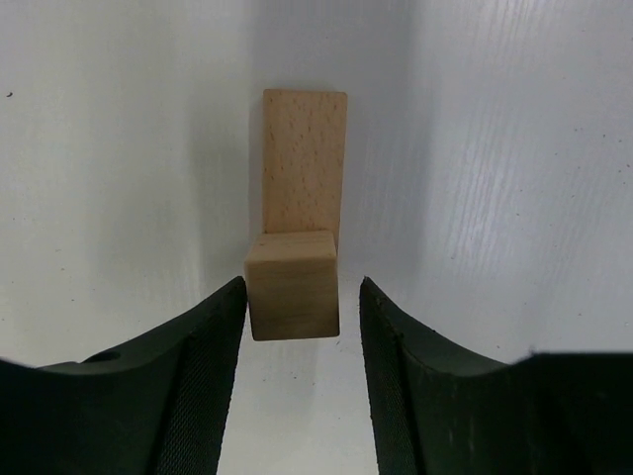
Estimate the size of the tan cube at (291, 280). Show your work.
Real span ≈ 3.8 cm
Endpoints: (289, 233), (294, 338)
Span in the image = √((294 - 289)² + (338 - 233)²) = 105 px
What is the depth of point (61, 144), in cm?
15.2
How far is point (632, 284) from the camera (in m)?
0.174
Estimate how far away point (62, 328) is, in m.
0.177
